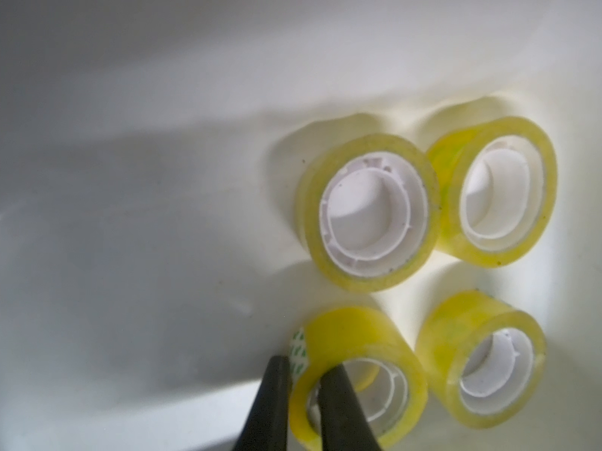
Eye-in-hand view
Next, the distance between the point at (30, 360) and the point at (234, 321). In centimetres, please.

roughly 6.3 cm

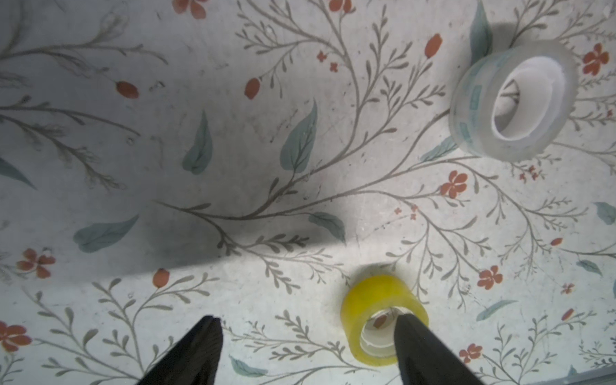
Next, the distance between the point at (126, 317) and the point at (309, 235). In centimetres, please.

roughly 10.8 cm

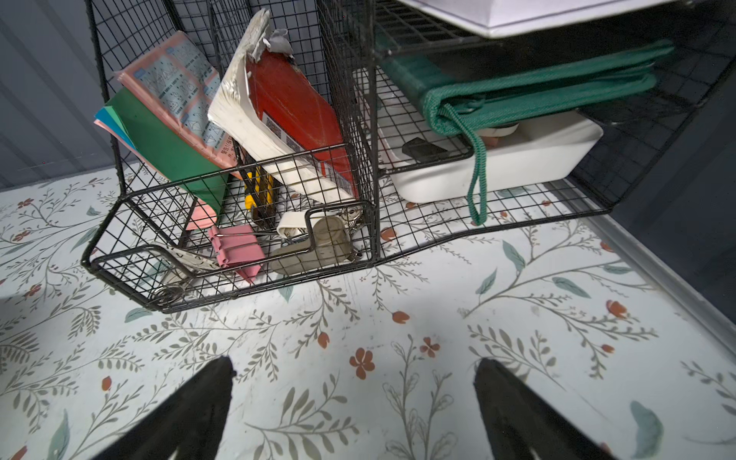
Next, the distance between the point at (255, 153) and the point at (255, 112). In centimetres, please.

roughly 2.9 cm

